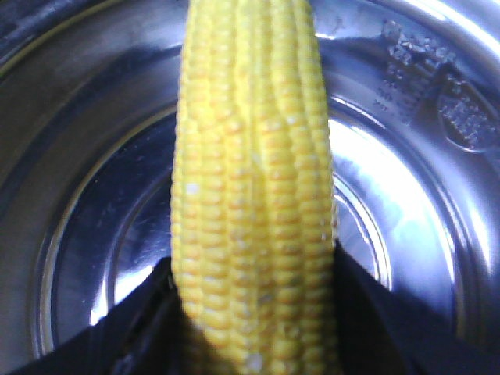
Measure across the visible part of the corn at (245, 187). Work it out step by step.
Actual size ≈ 4.3 cm
Opposite edges: (172, 189), (332, 186)
Size in the image = √((332 - 172)² + (189 - 186)²) = 160 px
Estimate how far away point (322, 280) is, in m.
0.09
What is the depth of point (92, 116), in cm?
16.7
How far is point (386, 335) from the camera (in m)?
0.07
